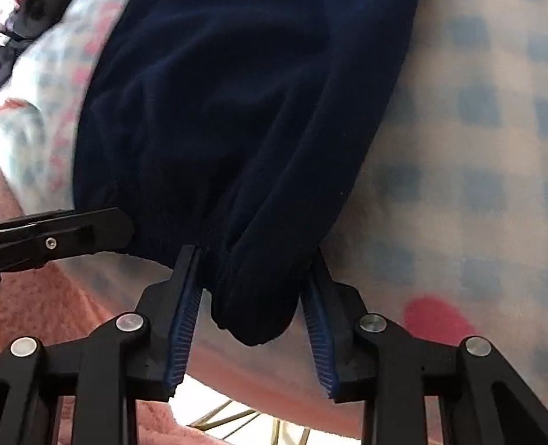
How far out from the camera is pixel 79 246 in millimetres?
151

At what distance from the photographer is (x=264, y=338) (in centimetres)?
13.0

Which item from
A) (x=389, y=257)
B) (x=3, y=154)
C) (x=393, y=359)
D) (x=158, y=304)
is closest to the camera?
(x=393, y=359)

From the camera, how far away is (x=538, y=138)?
94mm

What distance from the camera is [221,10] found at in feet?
0.55

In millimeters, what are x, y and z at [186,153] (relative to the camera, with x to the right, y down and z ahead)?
(-39, -31, 156)

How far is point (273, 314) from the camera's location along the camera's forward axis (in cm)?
12.4

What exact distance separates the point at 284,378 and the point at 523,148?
13.3cm

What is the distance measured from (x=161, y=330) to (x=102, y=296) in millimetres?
156

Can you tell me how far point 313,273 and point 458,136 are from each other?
6.7 centimetres

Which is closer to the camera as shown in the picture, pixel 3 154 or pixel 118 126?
pixel 118 126

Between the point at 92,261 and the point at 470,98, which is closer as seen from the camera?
the point at 470,98

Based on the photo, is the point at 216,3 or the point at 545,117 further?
the point at 216,3

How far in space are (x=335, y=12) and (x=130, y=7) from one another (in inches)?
6.97

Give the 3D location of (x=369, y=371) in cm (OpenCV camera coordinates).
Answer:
(2.2, 3.5, 7.5)

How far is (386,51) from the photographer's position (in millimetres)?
116

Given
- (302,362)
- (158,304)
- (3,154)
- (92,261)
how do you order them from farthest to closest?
1. (3,154)
2. (92,261)
3. (302,362)
4. (158,304)

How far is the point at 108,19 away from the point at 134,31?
7.1cm

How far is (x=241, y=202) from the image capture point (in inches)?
5.30

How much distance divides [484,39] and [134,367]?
0.503 ft

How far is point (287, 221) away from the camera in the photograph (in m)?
0.12

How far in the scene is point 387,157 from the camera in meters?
0.12

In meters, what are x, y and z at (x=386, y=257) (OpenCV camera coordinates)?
(0.039, 0.013, 0.120)
